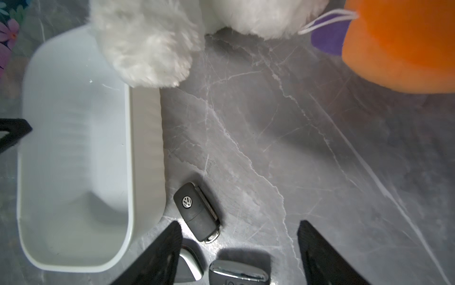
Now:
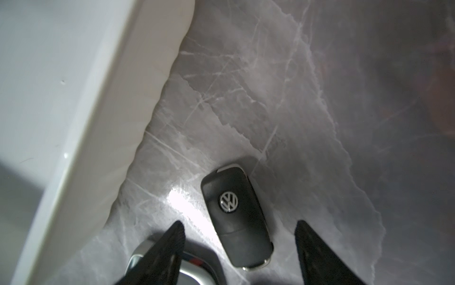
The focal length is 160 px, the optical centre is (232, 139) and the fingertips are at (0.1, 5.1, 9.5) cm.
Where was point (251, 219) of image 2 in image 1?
[200, 208]
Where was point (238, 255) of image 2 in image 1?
[198, 232]
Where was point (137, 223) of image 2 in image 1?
[149, 234]
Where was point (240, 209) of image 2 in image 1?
[193, 204]
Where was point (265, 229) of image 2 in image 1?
[210, 213]
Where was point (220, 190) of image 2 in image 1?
[181, 196]
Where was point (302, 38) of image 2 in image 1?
[209, 106]
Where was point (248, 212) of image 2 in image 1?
[198, 205]
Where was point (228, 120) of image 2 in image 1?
[184, 158]
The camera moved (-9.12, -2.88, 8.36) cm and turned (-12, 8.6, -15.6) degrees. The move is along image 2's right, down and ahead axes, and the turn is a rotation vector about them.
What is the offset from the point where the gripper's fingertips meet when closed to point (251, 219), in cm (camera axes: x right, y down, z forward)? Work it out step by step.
Same point in image 1: (200, 208)
Lens distortion: small
Corrected for the turn = (200, 208) rotated by (12, -8.6, 15.6) degrees = (164, 160)
Shift in x = 164 − 251 = -87 px
Pixels from centre = 164 − 232 = -68 px
Depth = (focal length × move right − pixels from centre × move ahead) ÷ shift = (160 × (-9.12) − (-68) × 8.36) ÷ (-87) = (-1459.2 − (-568.48)) ÷ (-87) = -890.72 ÷ (-87) = 10.2 cm
Right of the camera ≈ 1.2 cm
Down from the camera ≈ 4.8 cm
From the fingertips = (right, down, depth) − fingertips = (1.2, 4.8, 10.2) − (0.1, 5.1, 9.5) = (1.1, -0.3, 0.7) cm
Between the fingers? maybe
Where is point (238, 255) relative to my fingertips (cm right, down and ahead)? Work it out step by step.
Same point in image 1: (198, 232)
Lens distortion: small
Corrected for the turn = (198, 232) rotated by (12, -8.6, 15.6) degrees = (157, 181)
Shift in x = 157 − 238 = -81 px
Pixels from centre = 157 − 232 = -75 px
Depth = (focal length × move right − pixels from centre × move ahead) ÷ shift = (160 × (-9.12) − (-75) × 8.36) ÷ (-81) = (-1459.2 − (-627)) ÷ (-81) = -832.2 ÷ (-81) = 10.3 cm
Right of the camera ≈ 0.3 cm
Down from the camera ≈ 7.0 cm
From the fingertips = (right, down, depth) − fingertips = (0.3, 7.0, 10.3) − (0.1, 5.1, 9.5) = (0.2, 1.9, 0.8) cm
Between the fingers? no
